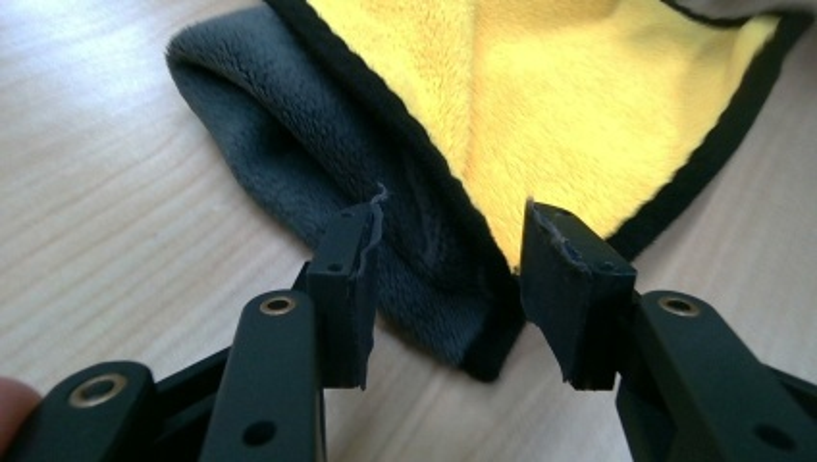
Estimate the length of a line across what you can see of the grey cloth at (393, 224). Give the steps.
Actual size ≈ 13.4 cm
Opposite edges: (184, 31), (515, 337)
Size in the image = √((515 - 184)² + (337 - 31)²) = 451 px
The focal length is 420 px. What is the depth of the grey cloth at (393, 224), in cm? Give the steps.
Distance = focal length × actual size / size in the image = 420 × 13.4 / 451 = 12.5 cm
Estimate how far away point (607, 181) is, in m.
0.143
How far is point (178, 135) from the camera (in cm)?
14.7
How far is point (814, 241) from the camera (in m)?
0.155
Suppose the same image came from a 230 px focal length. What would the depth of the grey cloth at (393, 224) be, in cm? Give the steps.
Distance = focal length × actual size / size in the image = 230 × 13.4 / 451 = 6.8 cm
